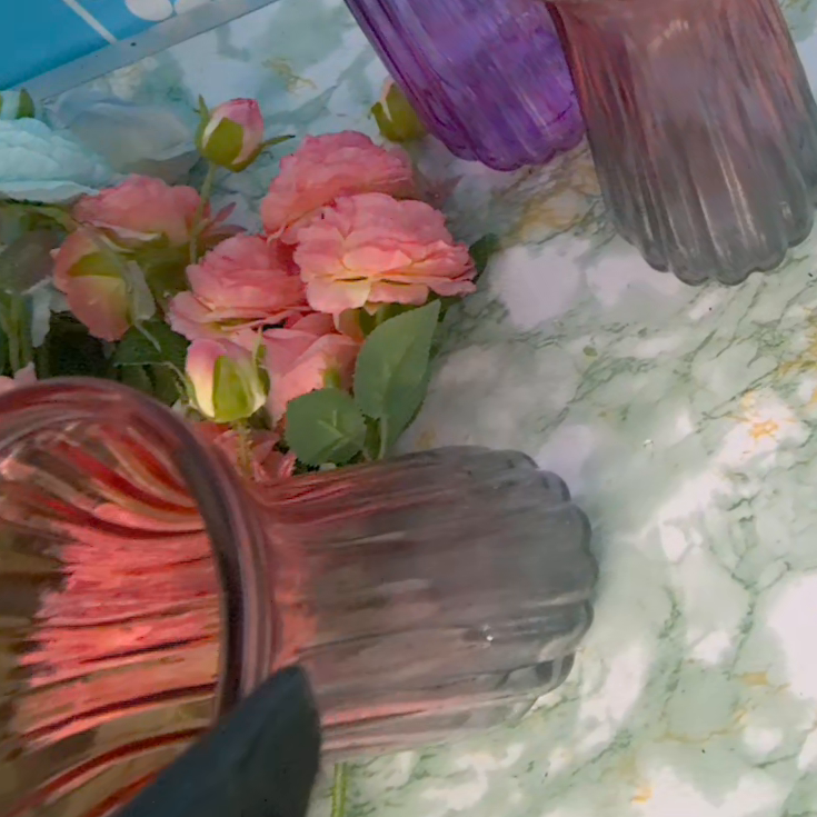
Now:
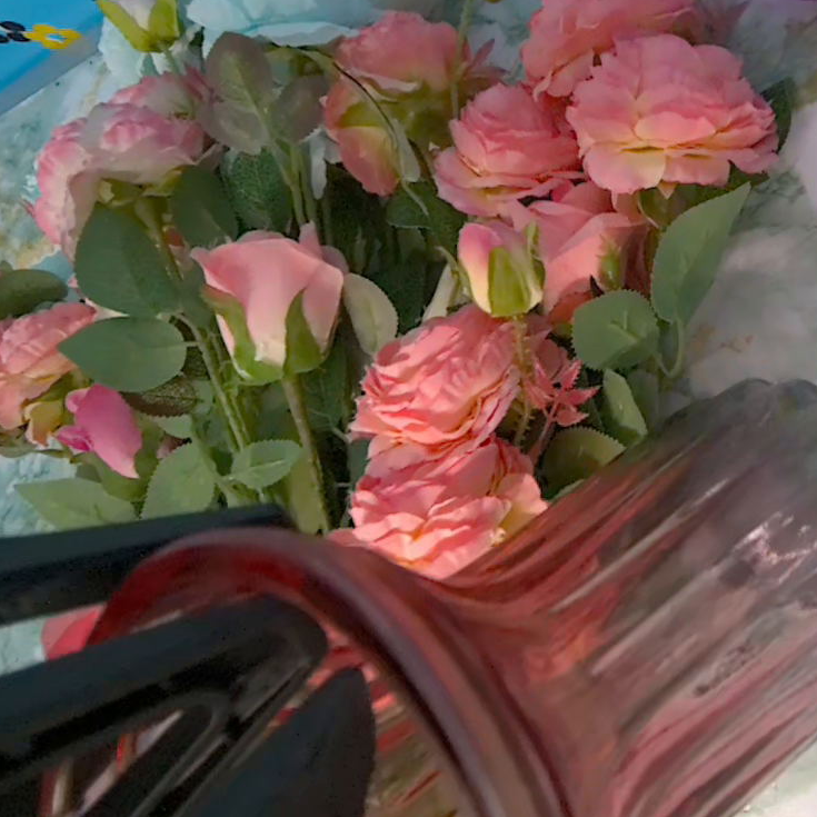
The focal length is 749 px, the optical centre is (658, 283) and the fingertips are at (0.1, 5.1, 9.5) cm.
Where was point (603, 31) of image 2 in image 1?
[328, 191]
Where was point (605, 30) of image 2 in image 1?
[329, 190]
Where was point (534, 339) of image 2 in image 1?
[260, 448]
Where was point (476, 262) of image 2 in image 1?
[202, 372]
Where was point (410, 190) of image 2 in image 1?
[143, 328]
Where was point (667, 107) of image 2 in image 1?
[369, 243]
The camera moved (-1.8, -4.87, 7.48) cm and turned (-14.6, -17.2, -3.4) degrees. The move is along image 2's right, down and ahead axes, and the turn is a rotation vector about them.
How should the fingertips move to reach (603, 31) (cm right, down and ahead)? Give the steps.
Match in image 1: (328, 191)
Lens distortion: small, but non-square pixels can throw off triangulation
Estimated depth ≈ 27.6 cm
Right of the camera ≈ -2.1 cm
Down from the camera ≈ -8.7 cm
Offset = (right, down, depth) - fingertips = (-2.1, -8.7, 27.6) - (0.1, 5.1, 9.5) = (-2.2, -13.8, 18.1) cm
Between the fingers? no
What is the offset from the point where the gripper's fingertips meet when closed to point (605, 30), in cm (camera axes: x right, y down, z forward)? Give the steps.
Match in image 1: (329, 190)
Lens distortion: small, but non-square pixels can throw off triangulation
Estimated depth ≈ 27.7 cm
Right of the camera ≈ -2.0 cm
Down from the camera ≈ -8.8 cm
Offset = (right, down, depth) - fingertips = (-2.0, -8.8, 27.7) - (0.1, 5.1, 9.5) = (-2.1, -13.9, 18.2) cm
Between the fingers? no
